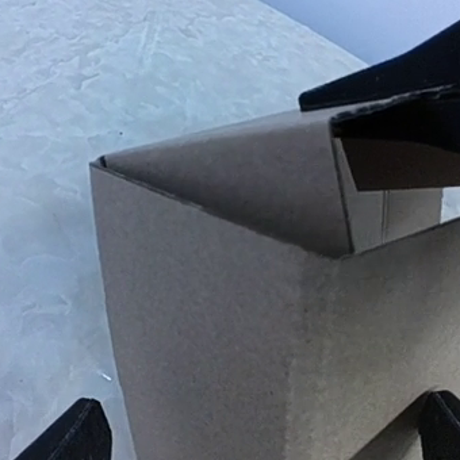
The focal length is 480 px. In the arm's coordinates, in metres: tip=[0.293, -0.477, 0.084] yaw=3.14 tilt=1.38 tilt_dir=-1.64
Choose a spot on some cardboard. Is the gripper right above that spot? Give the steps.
Cardboard: pixel (290, 305)
Spot straight below the gripper: (263, 421)
Error right in the picture ≈ -0.010 m, after correcting for the viewing angle (in raw pixels, the point is right of the landing spot)
Error up in the picture ≈ 0.000 m
Picture right, in the arm's axes = (cos(yaw), sin(yaw)) = (cos(3.14), sin(3.14)) = (-1.000, 0.002)
Picture up, in the arm's axes = (-sin(yaw), cos(yaw)) = (-0.002, -1.000)
Move = error right · picture right + error up · picture up = -0.010 · (-1.000, 0.002) + 0.000 · (-0.002, -1.000) = (0.010, 0.000) m
Target = tip + move = (0.293, -0.477) + (0.010, 0.000) = (0.303, -0.477) m
Length of the move = √(0.010² + 0.000²) = 0.010 m
Lined up (within 0.02 m)? 0.010 < 0.02, so yes
